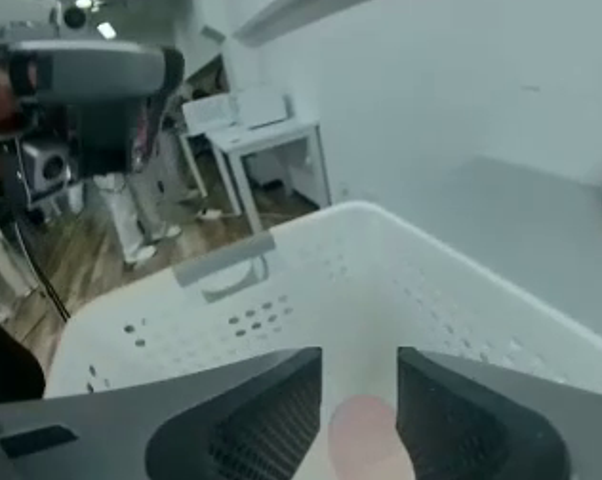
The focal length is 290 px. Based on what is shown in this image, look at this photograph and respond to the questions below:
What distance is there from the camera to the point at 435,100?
0.874 m

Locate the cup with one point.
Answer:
[364, 448]

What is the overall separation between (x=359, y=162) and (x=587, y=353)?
4.906ft

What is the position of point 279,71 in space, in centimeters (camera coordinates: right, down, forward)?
(-19.3, -123.1, 193.4)

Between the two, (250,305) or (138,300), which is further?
(250,305)

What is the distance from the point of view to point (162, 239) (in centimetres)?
254.7

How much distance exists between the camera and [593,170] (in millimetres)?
490

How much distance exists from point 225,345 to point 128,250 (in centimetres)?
251.5

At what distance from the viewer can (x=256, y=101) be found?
183.6cm

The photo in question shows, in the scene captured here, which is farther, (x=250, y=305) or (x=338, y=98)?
(x=338, y=98)

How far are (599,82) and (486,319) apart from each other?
2.400ft

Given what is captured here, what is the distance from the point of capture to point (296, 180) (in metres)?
2.524

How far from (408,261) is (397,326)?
0.078 meters

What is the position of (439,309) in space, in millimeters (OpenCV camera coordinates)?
(100, 53, 195)

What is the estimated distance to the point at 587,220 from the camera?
423 millimetres

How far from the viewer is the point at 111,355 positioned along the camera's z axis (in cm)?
21.5

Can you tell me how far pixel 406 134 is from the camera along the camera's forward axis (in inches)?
42.51

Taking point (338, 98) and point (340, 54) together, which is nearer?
point (340, 54)
